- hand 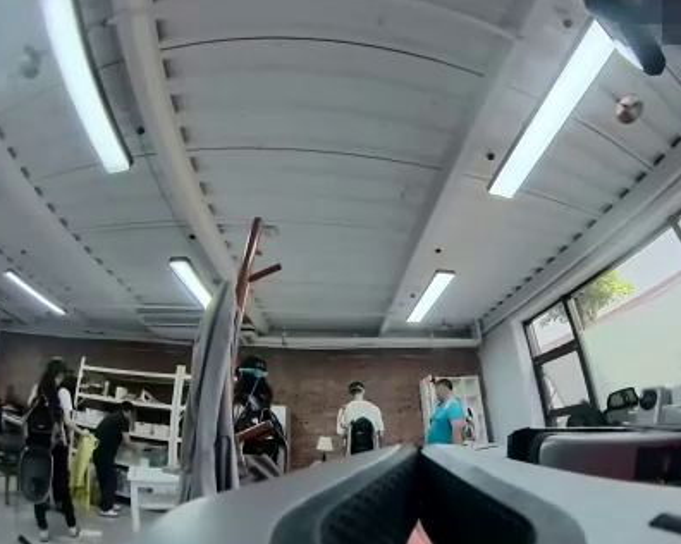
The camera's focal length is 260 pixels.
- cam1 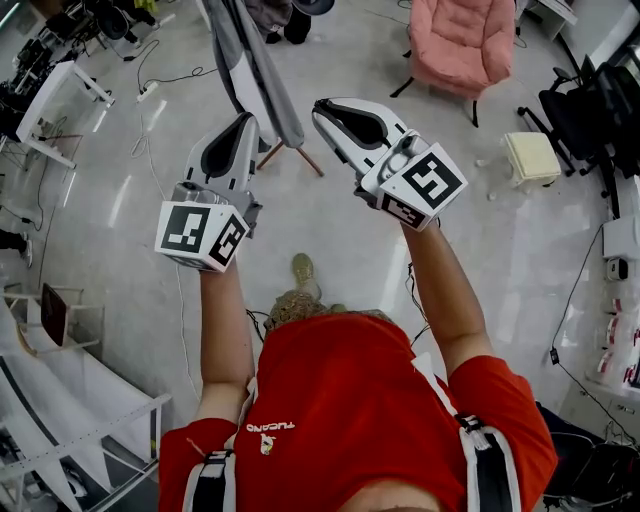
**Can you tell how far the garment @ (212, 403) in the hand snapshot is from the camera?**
Roughly 0.38 m from the viewpoint.

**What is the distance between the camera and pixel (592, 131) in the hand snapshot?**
It's roughly 1.21 m from the lens.

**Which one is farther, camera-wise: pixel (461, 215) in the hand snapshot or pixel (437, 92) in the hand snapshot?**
Pixel (461, 215) in the hand snapshot is further away.

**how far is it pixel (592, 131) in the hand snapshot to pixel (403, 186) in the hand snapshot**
Looks like 1.47 m.

